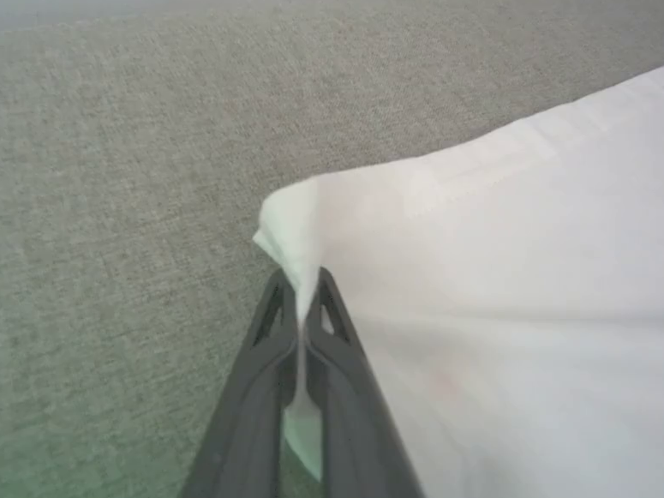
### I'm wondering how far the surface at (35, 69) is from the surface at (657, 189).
Just about 24.7 centimetres.

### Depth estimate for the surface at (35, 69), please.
The surface at (35, 69) sits about 13.5 centimetres away.

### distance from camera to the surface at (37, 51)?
I'd estimate 13.9 centimetres.

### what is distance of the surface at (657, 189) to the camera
About 17.9 centimetres from the camera.

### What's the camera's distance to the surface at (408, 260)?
It's about 13.3 centimetres away.

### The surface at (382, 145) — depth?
It's about 15.9 centimetres away.

